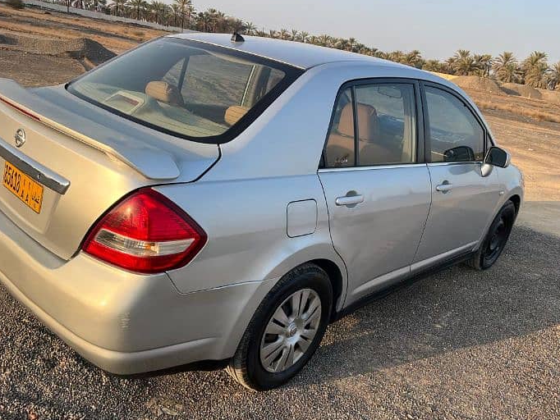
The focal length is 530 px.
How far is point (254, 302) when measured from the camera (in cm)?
248

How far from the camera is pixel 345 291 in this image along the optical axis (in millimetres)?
3126

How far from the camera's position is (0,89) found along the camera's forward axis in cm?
277

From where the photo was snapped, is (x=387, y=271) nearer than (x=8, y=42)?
Yes

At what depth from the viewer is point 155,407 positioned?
2629 mm

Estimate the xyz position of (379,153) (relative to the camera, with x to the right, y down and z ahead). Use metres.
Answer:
(0.61, -0.34, 3.24)

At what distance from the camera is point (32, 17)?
55938 millimetres

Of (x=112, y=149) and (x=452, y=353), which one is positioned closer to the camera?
(x=112, y=149)

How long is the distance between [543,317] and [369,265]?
203 cm

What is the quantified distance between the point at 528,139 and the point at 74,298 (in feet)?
68.4

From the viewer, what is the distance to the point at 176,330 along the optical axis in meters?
2.25

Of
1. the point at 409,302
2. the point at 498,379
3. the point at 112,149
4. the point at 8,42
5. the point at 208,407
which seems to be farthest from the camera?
the point at 8,42

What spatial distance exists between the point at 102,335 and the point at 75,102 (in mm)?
1338

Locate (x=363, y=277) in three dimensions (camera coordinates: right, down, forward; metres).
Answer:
(0.51, 0.41, 3.25)

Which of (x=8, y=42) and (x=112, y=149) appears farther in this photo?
(x=8, y=42)

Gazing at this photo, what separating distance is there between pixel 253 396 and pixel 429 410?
100 cm

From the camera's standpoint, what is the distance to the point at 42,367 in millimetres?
2759

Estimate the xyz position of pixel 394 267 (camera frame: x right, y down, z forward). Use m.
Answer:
(0.76, 0.38, 3.52)

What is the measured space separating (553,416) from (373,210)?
161 cm

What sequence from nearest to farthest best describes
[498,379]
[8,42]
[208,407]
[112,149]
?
[112,149]
[208,407]
[498,379]
[8,42]

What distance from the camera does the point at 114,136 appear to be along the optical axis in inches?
88.9

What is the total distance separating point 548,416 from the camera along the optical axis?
3085 mm

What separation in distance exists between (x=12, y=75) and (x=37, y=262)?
12903 mm
